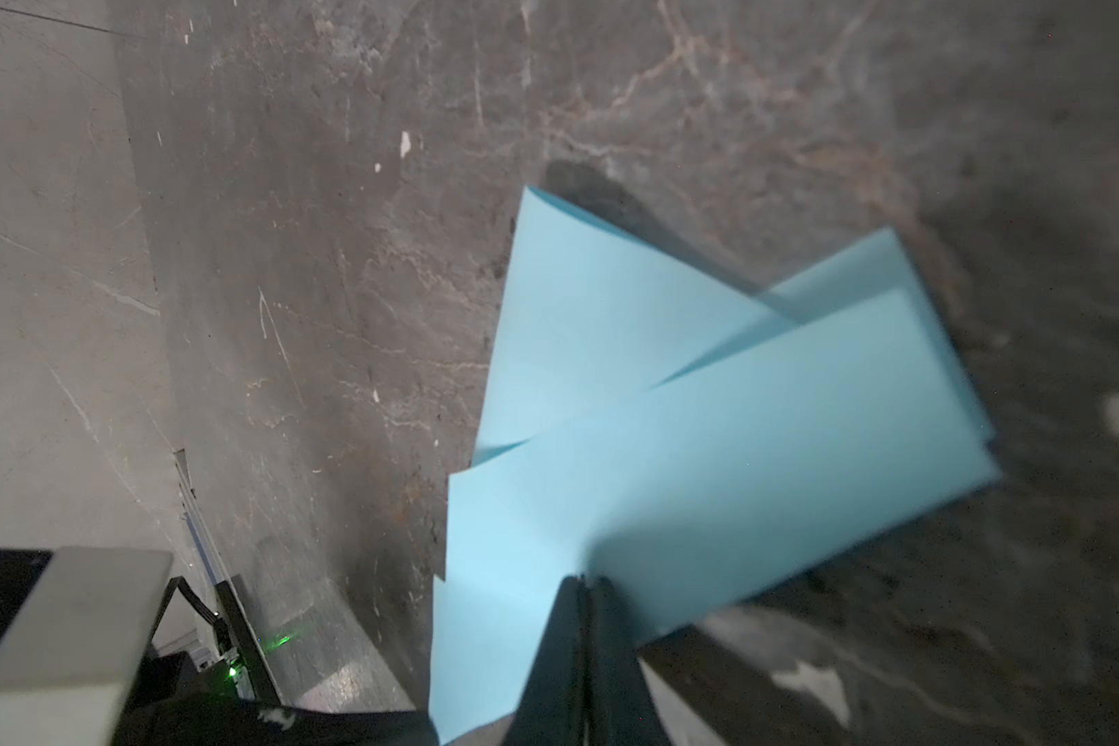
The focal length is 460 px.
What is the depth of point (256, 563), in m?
0.342
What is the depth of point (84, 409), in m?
0.512
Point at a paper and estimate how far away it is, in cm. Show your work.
Position in the image: (712, 432)
Opposite edges: (527, 190), (726, 603)
Size in the image = √((726 − 527)² + (603 − 190)²) = 458 px
Physical size ≈ 7.6 cm
Distance = focal length × physical size / size in the image = 460 × 7.6 / 458 = 7.6 cm
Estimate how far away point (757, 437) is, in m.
0.067
